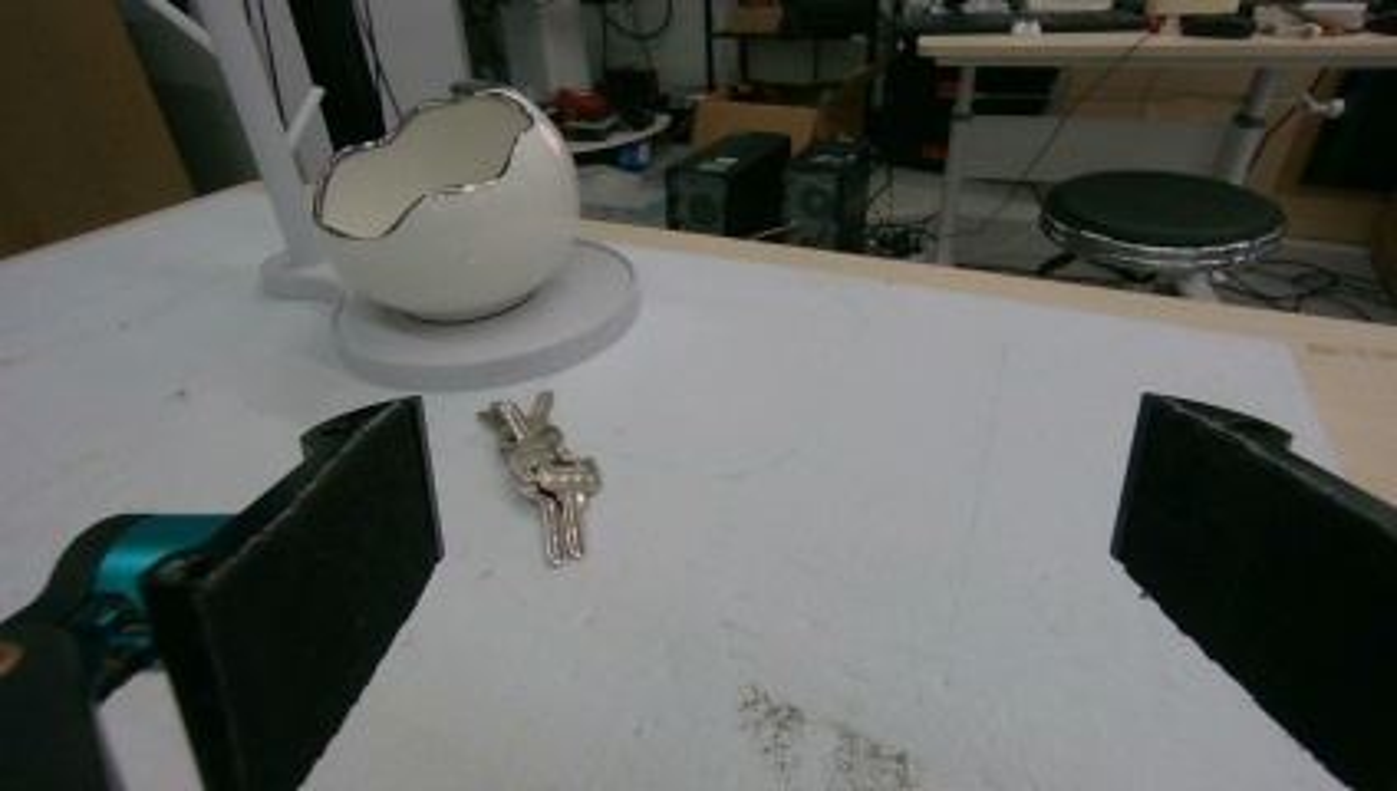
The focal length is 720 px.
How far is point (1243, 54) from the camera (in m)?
1.20
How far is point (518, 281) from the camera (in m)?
0.36
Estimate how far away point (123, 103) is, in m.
1.67
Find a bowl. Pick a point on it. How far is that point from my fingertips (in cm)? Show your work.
Where the fingertips would meet: at (754, 436), depth ≈ 11.2 cm
Bowl: at (449, 205), depth ≈ 31.7 cm
Forward = object depth − fingertip depth = 31.7 − 11.2 = 20.5 cm
Right of the fingertips ≈ -11.9 cm
Down from the fingertips ≈ -9.0 cm
Total distance = √(forward² + right² + down²) = √(20.5² + (-11.9)² + (-9.0)²) = 25.4 cm
